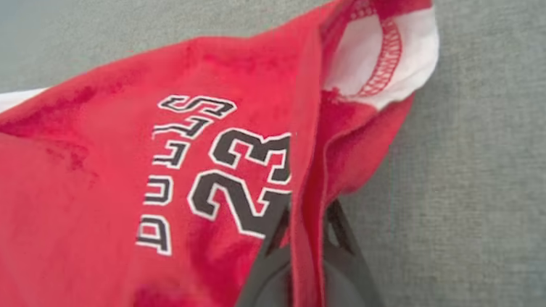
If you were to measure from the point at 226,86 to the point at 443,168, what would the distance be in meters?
0.087

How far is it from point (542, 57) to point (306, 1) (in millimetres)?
102

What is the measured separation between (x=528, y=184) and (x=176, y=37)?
18.6 centimetres

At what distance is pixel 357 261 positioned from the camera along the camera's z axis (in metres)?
0.076

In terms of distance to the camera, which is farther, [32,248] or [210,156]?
[32,248]

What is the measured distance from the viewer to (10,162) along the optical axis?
0.187 m

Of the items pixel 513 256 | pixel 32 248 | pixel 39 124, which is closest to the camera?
pixel 513 256

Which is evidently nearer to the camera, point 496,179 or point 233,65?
point 496,179

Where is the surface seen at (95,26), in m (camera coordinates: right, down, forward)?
(-0.127, -0.091, 0.266)

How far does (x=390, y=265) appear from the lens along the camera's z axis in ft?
0.384

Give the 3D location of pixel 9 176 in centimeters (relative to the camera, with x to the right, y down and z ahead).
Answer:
(-13.2, 1.2, 18.4)

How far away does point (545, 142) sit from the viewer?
10.6 cm

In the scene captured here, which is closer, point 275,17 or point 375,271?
point 375,271

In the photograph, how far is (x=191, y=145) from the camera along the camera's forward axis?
0.428 feet

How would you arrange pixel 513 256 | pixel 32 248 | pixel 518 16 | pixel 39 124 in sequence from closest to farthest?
pixel 513 256 → pixel 518 16 → pixel 32 248 → pixel 39 124

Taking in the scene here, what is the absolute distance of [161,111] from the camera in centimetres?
14.7

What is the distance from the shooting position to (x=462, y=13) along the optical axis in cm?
13.3

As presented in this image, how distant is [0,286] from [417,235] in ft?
0.628

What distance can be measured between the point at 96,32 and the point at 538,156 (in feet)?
0.895

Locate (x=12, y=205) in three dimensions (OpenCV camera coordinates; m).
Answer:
(-0.125, 0.025, 0.175)

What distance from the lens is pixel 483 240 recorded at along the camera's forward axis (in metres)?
0.106

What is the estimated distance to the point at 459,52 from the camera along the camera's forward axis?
128mm

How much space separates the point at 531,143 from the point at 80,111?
19.2 cm
